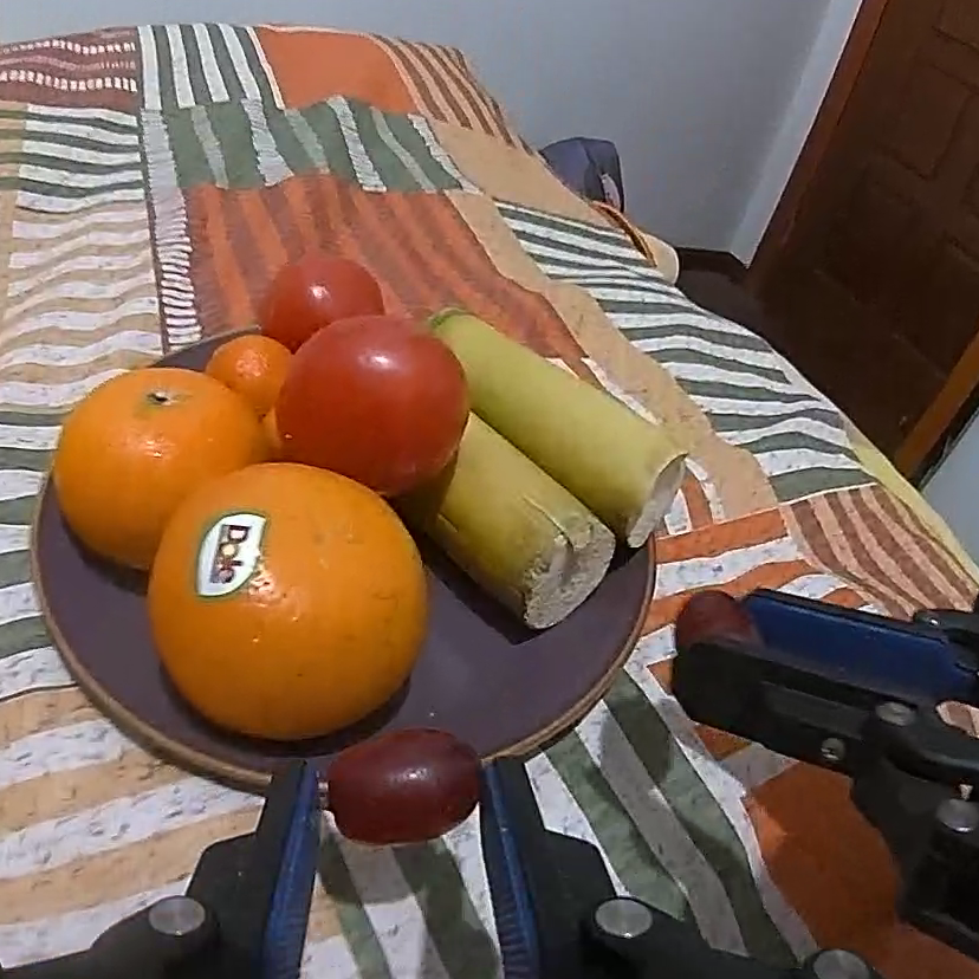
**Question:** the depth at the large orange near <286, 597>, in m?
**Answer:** 0.148m

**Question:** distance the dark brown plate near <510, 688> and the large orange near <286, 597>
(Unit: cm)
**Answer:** 7.5cm

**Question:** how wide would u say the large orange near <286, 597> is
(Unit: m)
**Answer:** 0.063m

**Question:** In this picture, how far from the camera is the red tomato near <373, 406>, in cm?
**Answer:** 17.5cm

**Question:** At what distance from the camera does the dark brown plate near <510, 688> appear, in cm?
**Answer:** 19.5cm

